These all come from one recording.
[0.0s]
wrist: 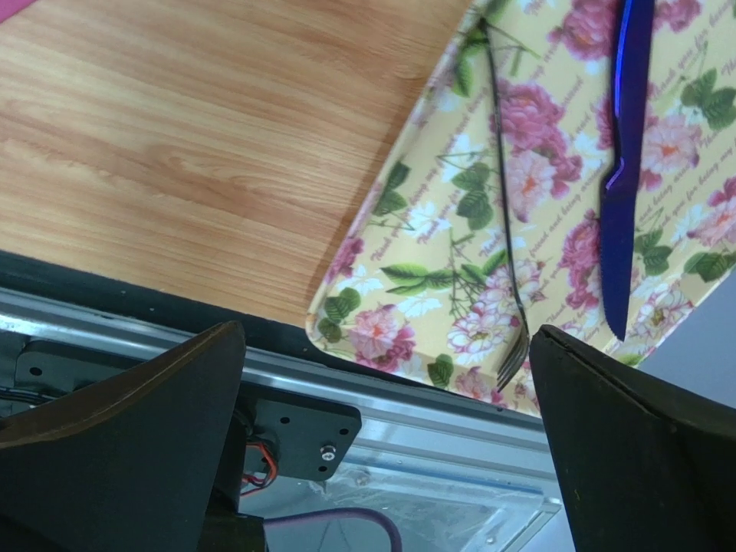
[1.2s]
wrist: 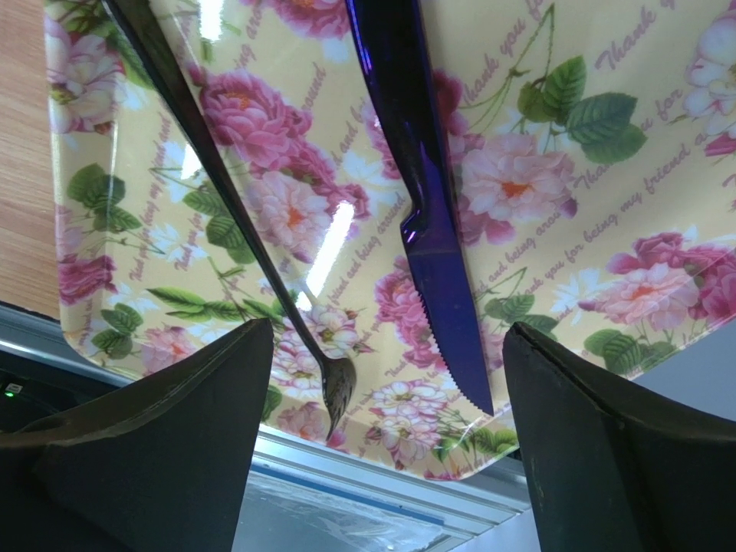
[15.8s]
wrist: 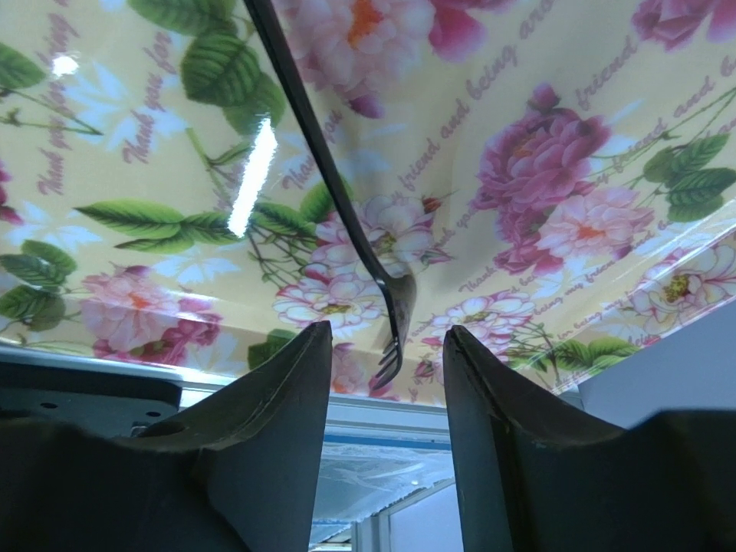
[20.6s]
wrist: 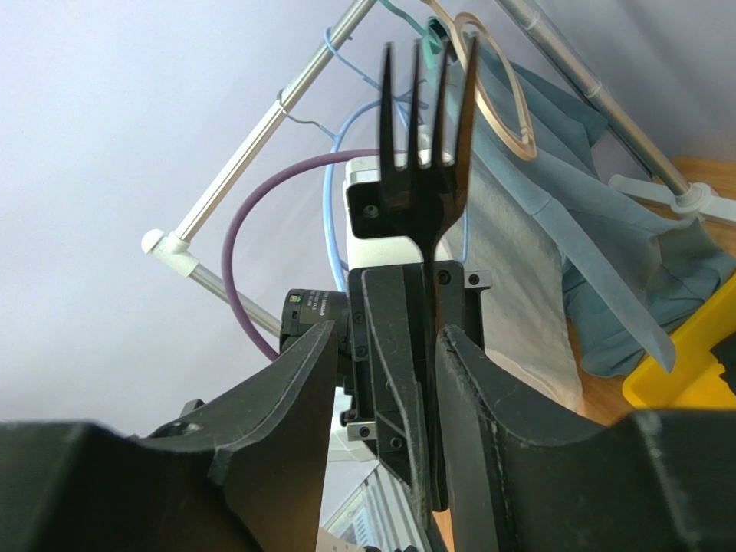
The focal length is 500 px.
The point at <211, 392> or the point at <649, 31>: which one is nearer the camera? The point at <649, 31>.
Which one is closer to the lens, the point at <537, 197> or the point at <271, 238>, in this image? The point at <537, 197>.
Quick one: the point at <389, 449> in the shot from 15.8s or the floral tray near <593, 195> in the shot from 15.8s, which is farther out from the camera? The point at <389, 449> in the shot from 15.8s.
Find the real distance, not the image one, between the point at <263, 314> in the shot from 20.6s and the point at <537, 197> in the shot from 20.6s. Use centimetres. 35.5 centimeters.
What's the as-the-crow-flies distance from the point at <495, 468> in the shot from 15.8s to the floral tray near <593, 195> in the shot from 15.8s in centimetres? 8.8 centimeters.
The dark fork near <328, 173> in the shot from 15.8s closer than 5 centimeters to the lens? No.
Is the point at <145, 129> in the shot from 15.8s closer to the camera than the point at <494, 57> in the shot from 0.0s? Yes.
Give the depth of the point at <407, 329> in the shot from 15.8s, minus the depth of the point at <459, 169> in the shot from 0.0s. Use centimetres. -6.2 centimeters.
